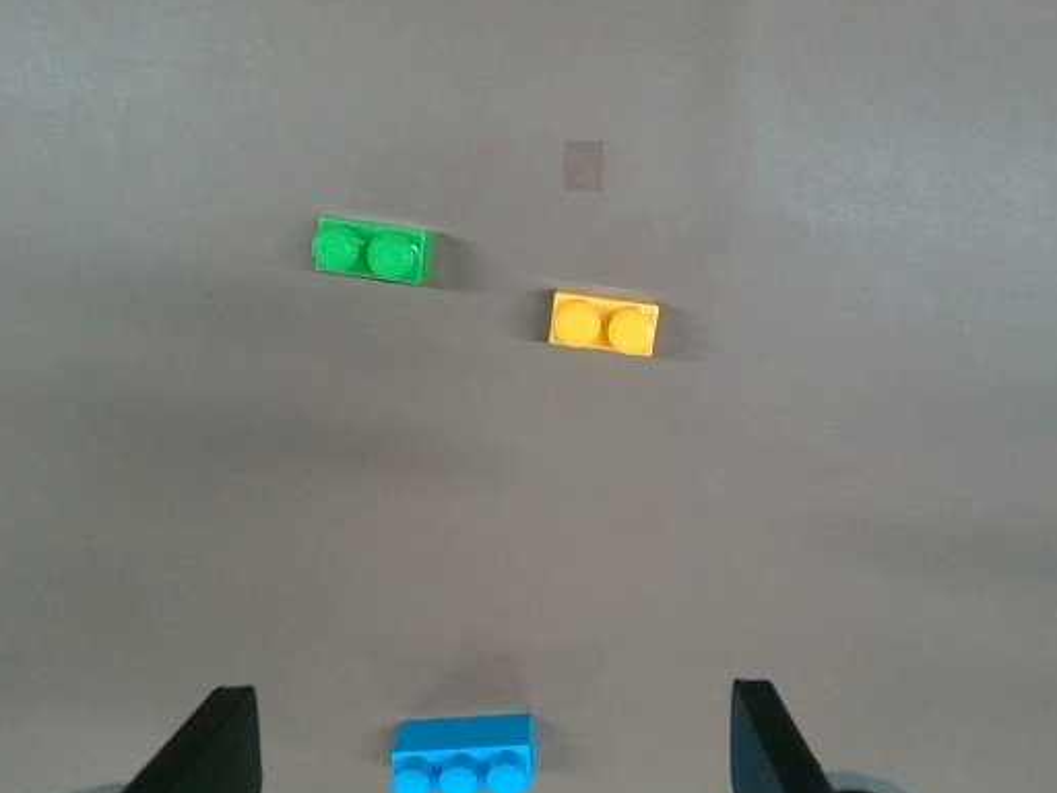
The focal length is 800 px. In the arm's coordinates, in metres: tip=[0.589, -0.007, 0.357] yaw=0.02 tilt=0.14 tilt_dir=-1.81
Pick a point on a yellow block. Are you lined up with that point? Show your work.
Yellow block: pixel (618, 325)
Where the gripper would land: (552, 368)
Error right in the picture ≈ 0.040 m
Error up in the picture ≈ 0.034 m
Picture right, in the arm's axes = (cos(yaw), sin(yaw)) = (cos(0.02), sin(0.02)) = (1.000, 0.020)
Picture up, in the arm's axes = (-sin(yaw), cos(yaw)) = (-0.020, 1.000)
Move = error right * picture right + error up * picture up = 0.040 * (1.000, 0.020) + 0.034 * (-0.020, 1.000) = (0.039, 0.035) m
New position = tip + move = (0.589, -0.007) + (0.039, 0.035) = (0.628, 0.028) m
Length of the move = sqrt(0.039^2 + 0.035^2) = 0.052 m
Lined up (within 0.02 m)? 0.052 >= 0.02, so no
